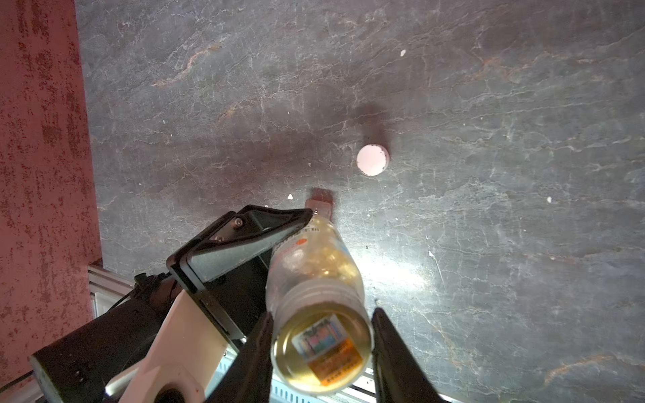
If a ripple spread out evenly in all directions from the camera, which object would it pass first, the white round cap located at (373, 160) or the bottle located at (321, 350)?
the bottle
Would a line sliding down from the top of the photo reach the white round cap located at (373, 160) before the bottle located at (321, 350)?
yes
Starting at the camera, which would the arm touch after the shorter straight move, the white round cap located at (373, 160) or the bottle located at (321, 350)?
the bottle
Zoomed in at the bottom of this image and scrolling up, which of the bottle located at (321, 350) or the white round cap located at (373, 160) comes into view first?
the bottle
